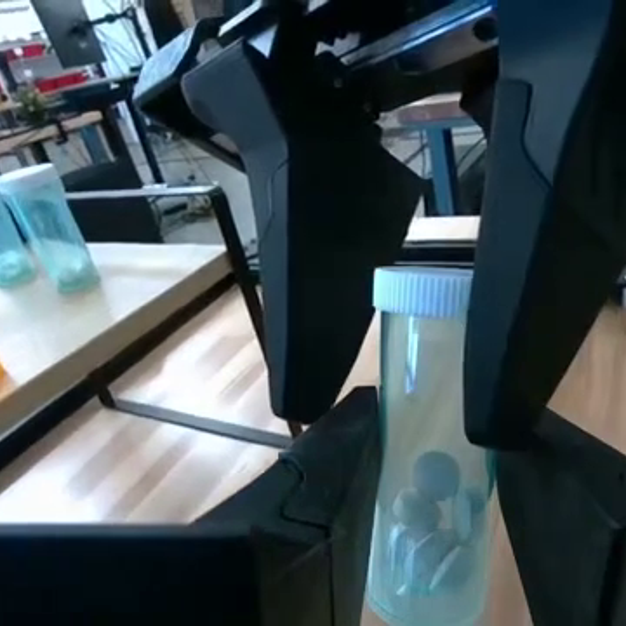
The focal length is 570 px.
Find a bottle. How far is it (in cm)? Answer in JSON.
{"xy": [32, 188], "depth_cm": 27.6}
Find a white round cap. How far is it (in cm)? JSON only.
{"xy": [426, 293], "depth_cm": 8.7}
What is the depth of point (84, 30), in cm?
366.5
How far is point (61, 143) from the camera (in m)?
3.406
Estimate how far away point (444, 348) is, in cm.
8.9
